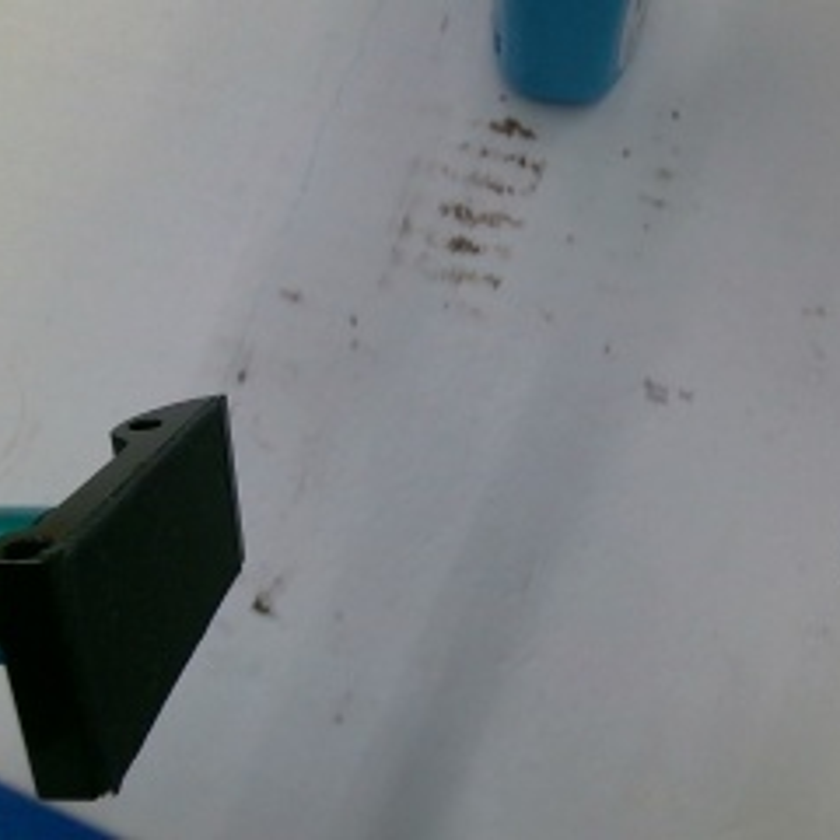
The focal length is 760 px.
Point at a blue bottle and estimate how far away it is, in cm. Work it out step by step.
Location: (565, 40)
Edge pixels: (498, 52), (631, 52)
Apparent size = 631 - 498 = 133 px
Real size: about 4.3 cm
Depth = focal length * real size / apparent size = 760 * 4.3 / 133 = 24.6 cm
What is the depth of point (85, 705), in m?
0.069
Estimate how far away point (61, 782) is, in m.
0.071
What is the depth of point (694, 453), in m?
0.245
